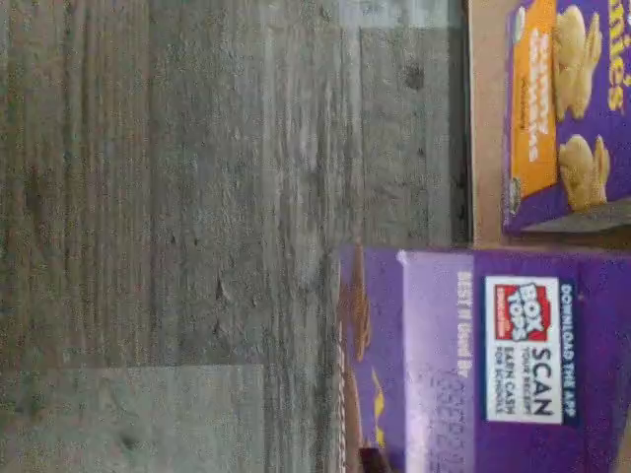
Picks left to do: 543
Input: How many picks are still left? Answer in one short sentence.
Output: There are 543 picks left.
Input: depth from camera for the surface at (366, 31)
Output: 44.9 cm.
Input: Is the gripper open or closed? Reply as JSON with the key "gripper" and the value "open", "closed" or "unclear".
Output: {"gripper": "unclear"}
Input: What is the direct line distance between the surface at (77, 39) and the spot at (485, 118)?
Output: 29.9 cm.
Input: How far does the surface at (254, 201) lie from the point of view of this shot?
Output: 43.6 cm.
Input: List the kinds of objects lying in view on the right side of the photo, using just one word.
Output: Boxes
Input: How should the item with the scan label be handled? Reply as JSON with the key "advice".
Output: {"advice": "Grip it gently by its sides so the thin cardboard is not crushed."}
